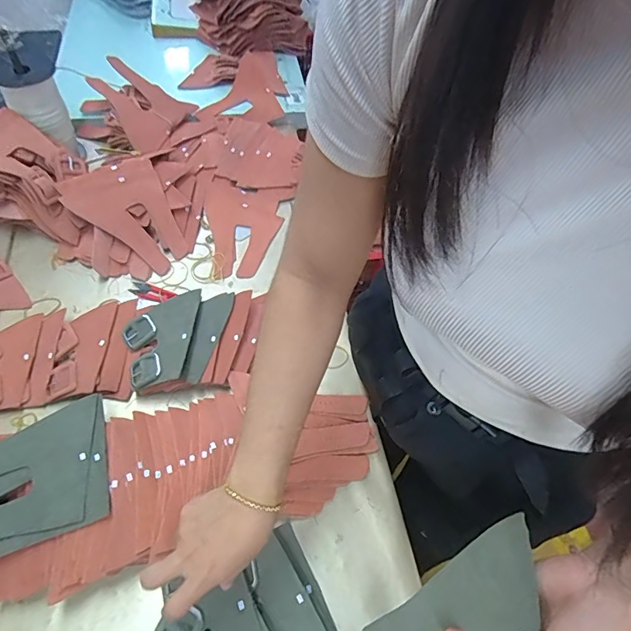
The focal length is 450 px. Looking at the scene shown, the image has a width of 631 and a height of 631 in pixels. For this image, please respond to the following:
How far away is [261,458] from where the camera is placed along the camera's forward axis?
39.0cm

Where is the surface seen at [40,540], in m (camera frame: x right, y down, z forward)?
(-0.286, 0.234, 0.454)

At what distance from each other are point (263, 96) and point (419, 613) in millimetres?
948

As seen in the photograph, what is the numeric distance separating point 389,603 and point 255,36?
1087 millimetres

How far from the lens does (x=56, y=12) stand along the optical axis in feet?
3.868

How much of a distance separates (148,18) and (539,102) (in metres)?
1.212

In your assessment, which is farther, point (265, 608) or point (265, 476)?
point (265, 608)

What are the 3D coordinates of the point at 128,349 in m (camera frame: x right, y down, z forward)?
(-0.260, 0.048, 0.619)

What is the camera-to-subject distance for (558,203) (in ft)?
0.670

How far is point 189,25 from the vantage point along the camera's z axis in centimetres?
109.2

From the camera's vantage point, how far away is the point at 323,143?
29.0cm

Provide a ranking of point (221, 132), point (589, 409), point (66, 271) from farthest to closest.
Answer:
point (221, 132), point (66, 271), point (589, 409)

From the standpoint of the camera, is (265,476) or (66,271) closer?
(265,476)

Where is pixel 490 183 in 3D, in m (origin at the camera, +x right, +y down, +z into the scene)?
(0.083, -0.063, 0.217)

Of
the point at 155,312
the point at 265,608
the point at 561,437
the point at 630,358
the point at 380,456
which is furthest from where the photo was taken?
the point at 155,312

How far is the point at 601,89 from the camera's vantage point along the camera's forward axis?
176mm

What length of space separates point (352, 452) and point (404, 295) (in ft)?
1.123

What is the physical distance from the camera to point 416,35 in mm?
208

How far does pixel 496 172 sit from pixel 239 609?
47.3 centimetres

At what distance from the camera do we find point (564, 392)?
0.827 ft

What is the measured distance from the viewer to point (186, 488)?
497 mm

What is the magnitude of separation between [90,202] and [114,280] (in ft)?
0.404

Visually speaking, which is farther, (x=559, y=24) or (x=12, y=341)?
(x=12, y=341)
